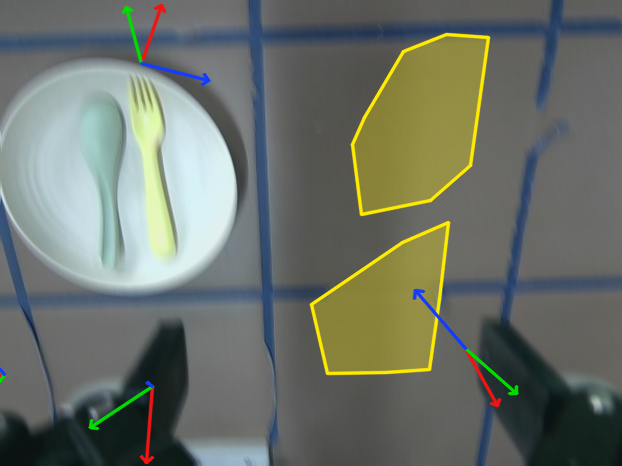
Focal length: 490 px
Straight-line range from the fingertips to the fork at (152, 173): 30.3 centimetres.
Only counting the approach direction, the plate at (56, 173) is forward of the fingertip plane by 27.3 centimetres.
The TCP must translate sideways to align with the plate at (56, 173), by 22.7 centimetres to the left.
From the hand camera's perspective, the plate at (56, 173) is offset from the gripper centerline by 1.7 centimetres up.
